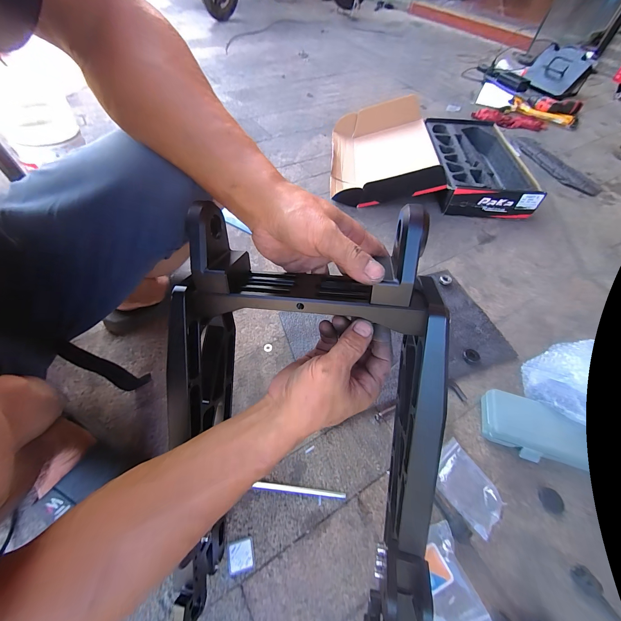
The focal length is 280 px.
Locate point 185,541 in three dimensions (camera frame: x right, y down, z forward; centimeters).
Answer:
(-9.0, 16.6, 20.5)

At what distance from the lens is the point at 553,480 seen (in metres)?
0.45

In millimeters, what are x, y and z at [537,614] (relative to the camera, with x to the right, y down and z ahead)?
(293, 392, 366)

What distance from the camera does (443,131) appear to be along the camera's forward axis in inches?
38.46

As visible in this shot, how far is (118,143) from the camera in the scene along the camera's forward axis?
26.5 centimetres

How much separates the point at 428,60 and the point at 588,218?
4.584 ft

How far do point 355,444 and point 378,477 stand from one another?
0.06m

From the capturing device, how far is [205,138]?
222 millimetres

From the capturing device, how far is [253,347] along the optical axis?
1.874 ft

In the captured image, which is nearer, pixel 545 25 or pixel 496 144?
pixel 496 144

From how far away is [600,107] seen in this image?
4.419 feet

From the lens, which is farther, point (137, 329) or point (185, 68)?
point (137, 329)

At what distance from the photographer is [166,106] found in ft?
0.70

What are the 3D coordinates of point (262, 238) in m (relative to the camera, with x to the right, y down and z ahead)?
(-0.041, -0.062, 0.246)

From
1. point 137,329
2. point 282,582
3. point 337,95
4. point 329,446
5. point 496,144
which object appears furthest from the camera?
point 337,95

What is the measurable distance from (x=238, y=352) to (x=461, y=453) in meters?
0.43

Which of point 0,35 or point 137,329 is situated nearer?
point 0,35

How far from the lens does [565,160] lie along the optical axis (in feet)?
3.35

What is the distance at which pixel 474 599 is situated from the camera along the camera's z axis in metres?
0.37

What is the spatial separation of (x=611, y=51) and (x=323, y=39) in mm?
1572

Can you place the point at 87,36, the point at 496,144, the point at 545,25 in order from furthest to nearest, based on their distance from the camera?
the point at 545,25, the point at 496,144, the point at 87,36

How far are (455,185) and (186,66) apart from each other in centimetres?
77.3

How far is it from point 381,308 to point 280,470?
35.0 cm
